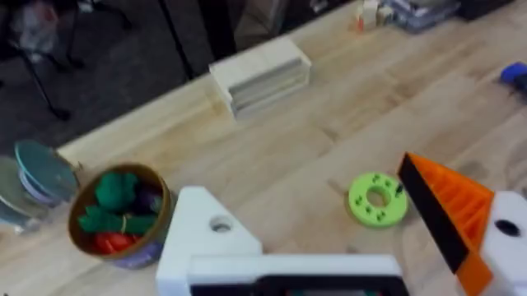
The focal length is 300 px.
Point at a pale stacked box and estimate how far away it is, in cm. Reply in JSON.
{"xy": [263, 73], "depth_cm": 59.5}
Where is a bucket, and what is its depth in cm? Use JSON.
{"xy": [119, 215], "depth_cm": 43.6}
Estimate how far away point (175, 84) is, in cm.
195.0
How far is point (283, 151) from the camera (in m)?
0.557
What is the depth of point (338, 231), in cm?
47.0
